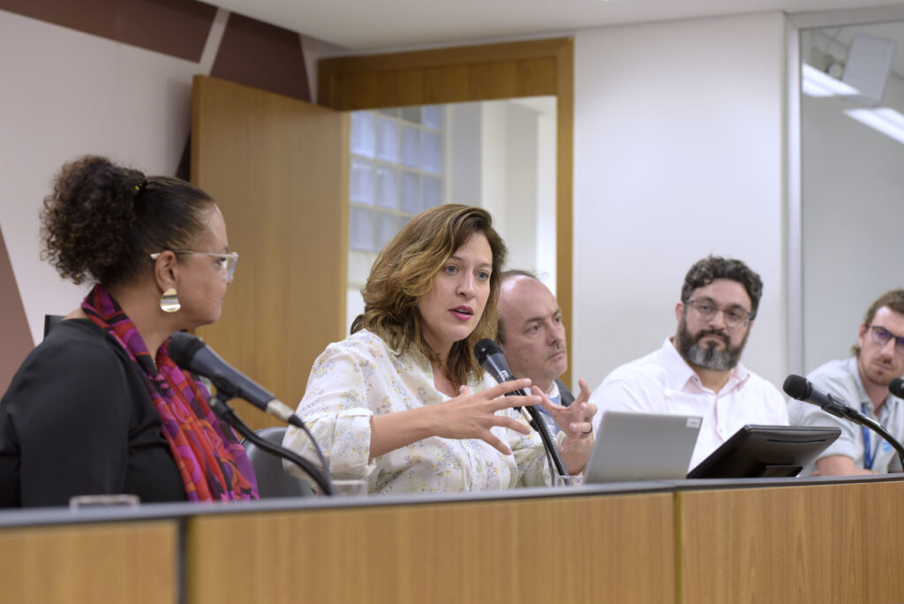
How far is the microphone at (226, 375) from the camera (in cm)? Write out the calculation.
Opposite edges: (176, 332), (300, 428)
Physical span across the line of sight: about 21.7 cm
Apparent span = sqrt((300 - 176)^2 + (428 - 332)^2) = 157 px
Focal length: about 2590 px
Distance from the camera = focal length * physical span / apparent span = 2590 * 21.7 / 157 = 358.0 cm
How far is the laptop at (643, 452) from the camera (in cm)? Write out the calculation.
Opposite edges: (593, 446), (693, 452)
Physical span across the line of sight: about 14.6 cm
Apparent span = sqrt((693 - 593)^2 + (452 - 446)^2) = 100 px
Distance from the camera = focal length * physical span / apparent span = 2590 * 14.6 / 100 = 378.1 cm
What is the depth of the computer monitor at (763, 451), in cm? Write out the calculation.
Opposite edges: (687, 477), (840, 430)
Physical span across the line of sight: about 27.6 cm
Apparent span = sqrt((840 - 687)^2 + (477 - 430)^2) = 160 px
Distance from the camera = focal length * physical span / apparent span = 2590 * 27.6 / 160 = 446.8 cm
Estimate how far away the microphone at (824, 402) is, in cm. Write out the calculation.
Opposite edges: (783, 382), (874, 421)
Physical span across the line of sight: about 17.6 cm
Apparent span = sqrt((874 - 783)^2 + (421 - 382)^2) = 99 px
Distance from the camera = focal length * physical span / apparent span = 2590 * 17.6 / 99 = 460.4 cm
